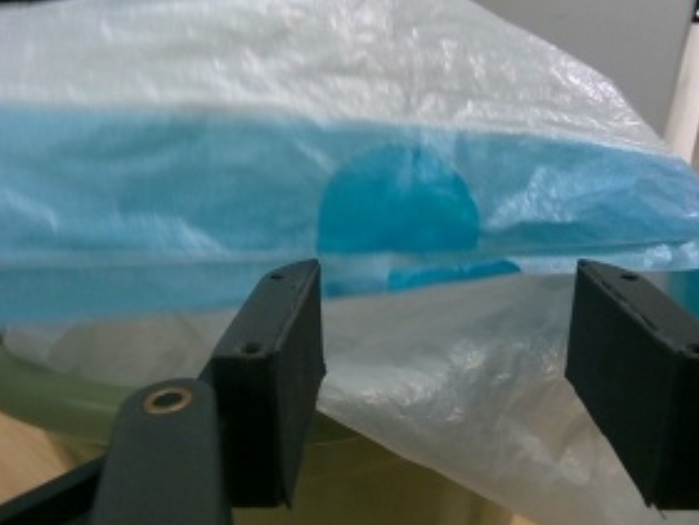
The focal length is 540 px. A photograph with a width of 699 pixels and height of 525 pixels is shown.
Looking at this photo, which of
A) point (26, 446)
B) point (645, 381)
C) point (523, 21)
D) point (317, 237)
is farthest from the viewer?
point (523, 21)

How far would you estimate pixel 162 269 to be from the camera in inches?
5.90

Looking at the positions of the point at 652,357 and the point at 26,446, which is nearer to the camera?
the point at 652,357

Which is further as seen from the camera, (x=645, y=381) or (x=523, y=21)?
(x=523, y=21)

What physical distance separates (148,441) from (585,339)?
0.073 m

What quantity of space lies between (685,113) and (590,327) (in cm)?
205.7

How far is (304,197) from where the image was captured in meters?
0.150

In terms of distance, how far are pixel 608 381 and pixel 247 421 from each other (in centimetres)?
5.8

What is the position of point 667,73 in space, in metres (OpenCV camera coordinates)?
(0.932, -0.554, 1.502)

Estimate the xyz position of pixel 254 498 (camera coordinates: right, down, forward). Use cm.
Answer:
(-1.3, 3.3, 7.7)

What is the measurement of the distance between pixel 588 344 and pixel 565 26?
5.940 ft

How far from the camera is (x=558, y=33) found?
1640 millimetres

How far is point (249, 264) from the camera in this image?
5.89 inches

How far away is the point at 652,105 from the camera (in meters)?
1.551

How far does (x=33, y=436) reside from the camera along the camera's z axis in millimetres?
398

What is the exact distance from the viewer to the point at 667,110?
1533mm

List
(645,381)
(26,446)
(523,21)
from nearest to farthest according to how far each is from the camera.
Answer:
(645,381) < (26,446) < (523,21)

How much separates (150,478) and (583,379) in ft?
0.243

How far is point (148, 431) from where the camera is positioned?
6.2 cm

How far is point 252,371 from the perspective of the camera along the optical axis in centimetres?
7.1

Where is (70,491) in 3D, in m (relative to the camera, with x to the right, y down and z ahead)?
(-0.032, 0.027, 0.065)

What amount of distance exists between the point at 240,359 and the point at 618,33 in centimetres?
181.5

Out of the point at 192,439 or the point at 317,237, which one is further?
the point at 317,237
